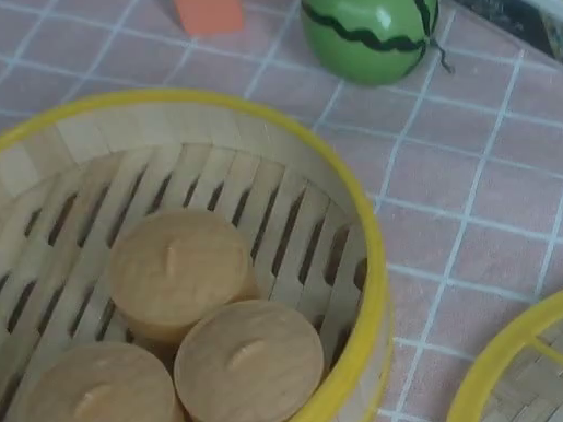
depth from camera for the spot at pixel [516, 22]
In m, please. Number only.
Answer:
0.594
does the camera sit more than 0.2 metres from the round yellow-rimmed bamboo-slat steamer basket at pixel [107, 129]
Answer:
Yes.
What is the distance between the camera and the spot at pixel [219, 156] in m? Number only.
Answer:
0.537
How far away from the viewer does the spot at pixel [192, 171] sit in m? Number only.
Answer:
0.535
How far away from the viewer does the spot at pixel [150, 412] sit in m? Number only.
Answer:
0.411
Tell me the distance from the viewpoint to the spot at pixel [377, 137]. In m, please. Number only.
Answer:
0.586
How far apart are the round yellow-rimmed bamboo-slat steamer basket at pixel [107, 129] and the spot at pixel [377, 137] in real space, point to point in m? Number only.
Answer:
0.153
